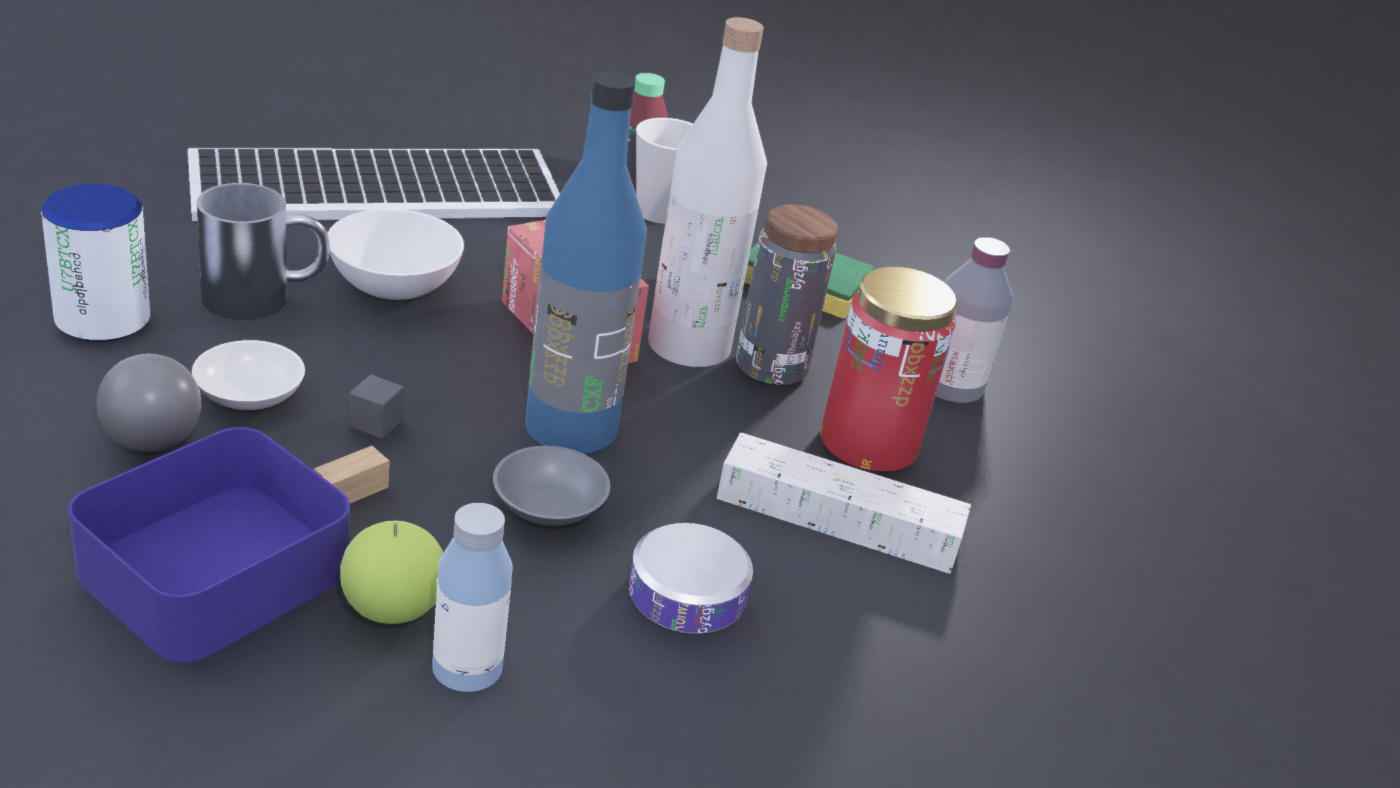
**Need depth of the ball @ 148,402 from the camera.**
approx. 1.04 meters

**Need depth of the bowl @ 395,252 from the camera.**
approx. 1.35 meters

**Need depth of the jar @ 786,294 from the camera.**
approx. 1.22 meters

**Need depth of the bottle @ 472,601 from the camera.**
approx. 0.89 meters

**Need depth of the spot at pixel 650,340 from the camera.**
approx. 1.30 meters

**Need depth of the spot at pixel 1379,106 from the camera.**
approx. 2.14 meters

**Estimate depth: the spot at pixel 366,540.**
approx. 0.95 meters

